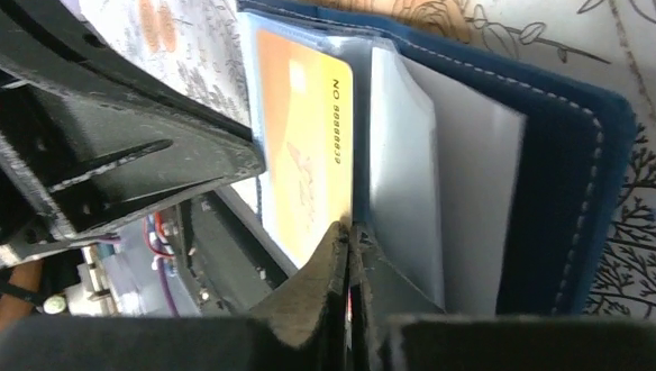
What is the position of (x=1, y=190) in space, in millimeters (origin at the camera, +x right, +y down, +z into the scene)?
(-122, 2, 187)

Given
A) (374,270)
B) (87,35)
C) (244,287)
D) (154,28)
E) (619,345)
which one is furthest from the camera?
(154,28)

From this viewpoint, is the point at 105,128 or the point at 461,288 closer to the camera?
the point at 461,288

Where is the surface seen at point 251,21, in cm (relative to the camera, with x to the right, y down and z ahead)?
(-2.6, -5.7, 16.8)

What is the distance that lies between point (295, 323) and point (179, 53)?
0.239 m

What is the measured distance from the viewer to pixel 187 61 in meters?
0.271

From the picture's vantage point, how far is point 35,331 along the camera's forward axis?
1.38 inches

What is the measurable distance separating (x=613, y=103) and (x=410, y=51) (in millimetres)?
48

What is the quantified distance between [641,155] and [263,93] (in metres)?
0.126

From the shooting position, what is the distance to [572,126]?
8.1 cm

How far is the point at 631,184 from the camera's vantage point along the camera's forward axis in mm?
84

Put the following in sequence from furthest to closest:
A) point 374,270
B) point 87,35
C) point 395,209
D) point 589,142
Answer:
point 87,35
point 395,209
point 374,270
point 589,142

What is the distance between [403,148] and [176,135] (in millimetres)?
98

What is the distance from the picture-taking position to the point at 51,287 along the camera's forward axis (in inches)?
53.20

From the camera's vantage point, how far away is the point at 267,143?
185 mm

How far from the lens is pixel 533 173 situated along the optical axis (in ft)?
0.298

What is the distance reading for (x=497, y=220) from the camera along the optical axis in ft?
0.324

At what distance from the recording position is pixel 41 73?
0.165m

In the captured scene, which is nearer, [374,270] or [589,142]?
[589,142]

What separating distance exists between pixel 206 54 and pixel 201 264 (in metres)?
0.161

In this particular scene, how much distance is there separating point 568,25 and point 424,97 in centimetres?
3.3

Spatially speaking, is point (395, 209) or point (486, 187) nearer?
point (486, 187)

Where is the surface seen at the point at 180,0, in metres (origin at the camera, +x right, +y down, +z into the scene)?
(-0.078, -0.098, 0.257)
